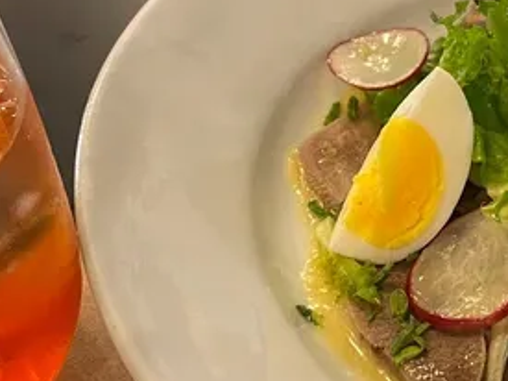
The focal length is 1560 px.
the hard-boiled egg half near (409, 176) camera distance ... 39.5 centimeters
